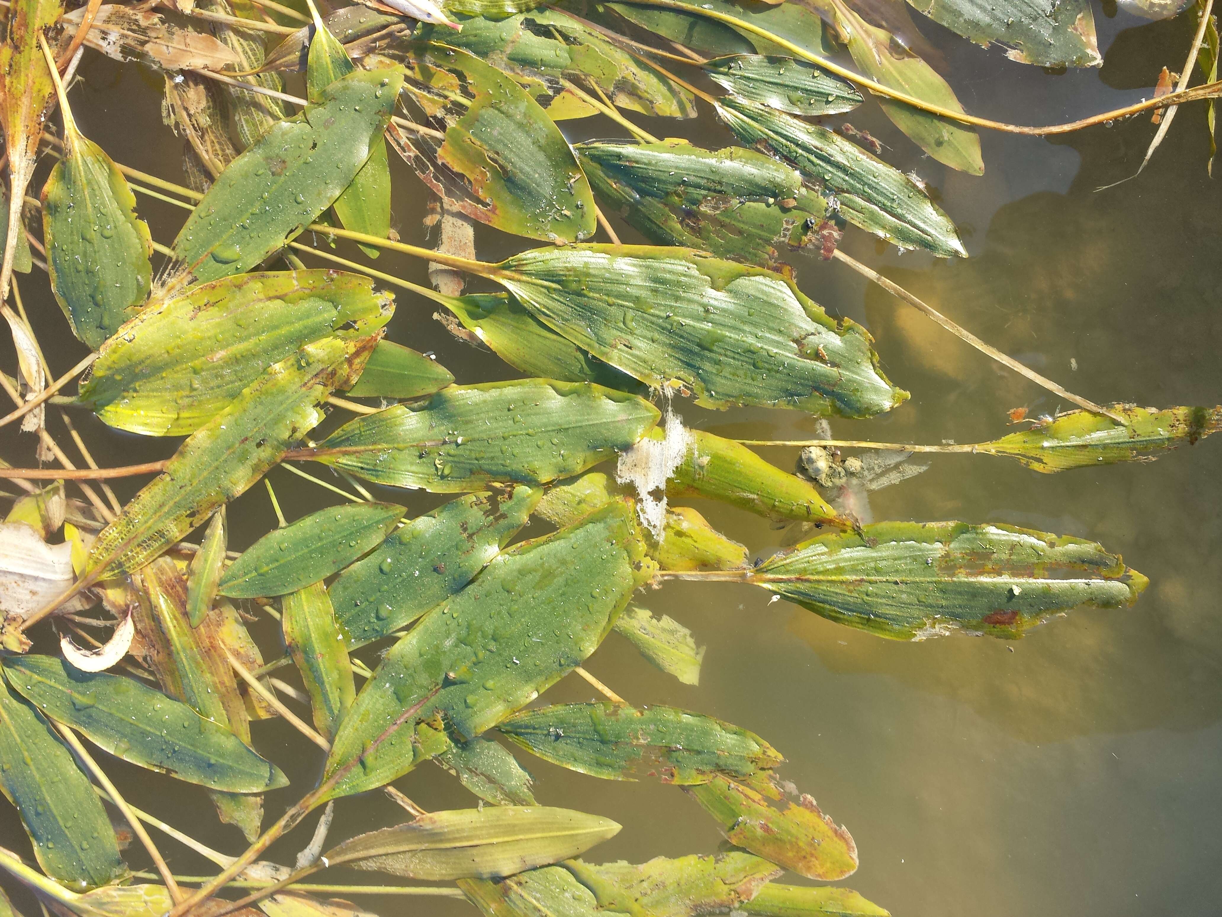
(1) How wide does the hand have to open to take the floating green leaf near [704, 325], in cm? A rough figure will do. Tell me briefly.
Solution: The width of the floating green leaf near [704, 325] is 3 cm.
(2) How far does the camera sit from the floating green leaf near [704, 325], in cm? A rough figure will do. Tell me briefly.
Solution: Measured from the camera, the floating green leaf near [704, 325] is 19 cm away.
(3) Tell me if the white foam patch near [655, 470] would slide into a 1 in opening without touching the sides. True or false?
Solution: True
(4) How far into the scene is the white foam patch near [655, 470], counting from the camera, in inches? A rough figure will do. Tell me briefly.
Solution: Along the camera's viewing axis, the white foam patch near [655, 470] is 8 in out.
